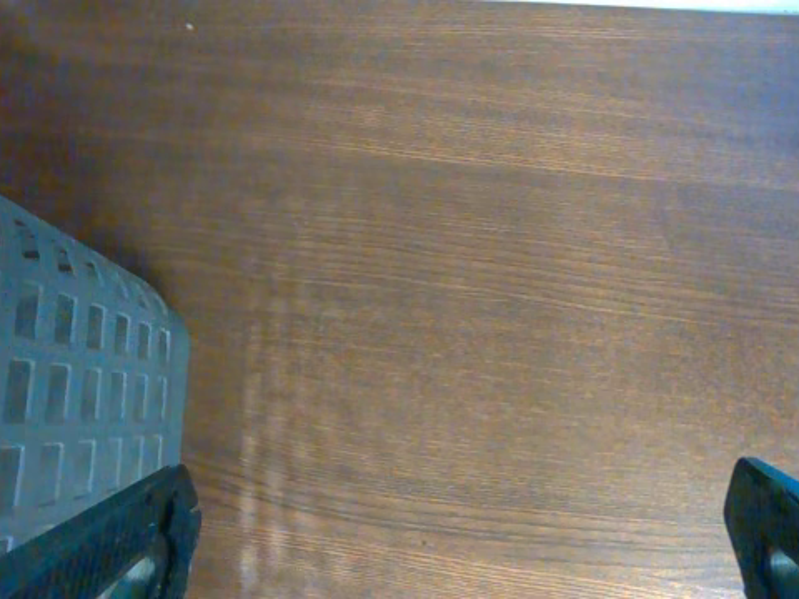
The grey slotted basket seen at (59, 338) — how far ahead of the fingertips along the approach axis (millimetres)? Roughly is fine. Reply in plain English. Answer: Approx. 153 mm.
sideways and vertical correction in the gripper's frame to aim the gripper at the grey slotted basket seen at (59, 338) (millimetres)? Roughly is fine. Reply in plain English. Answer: Shift 197 mm to the left and 58 mm down.
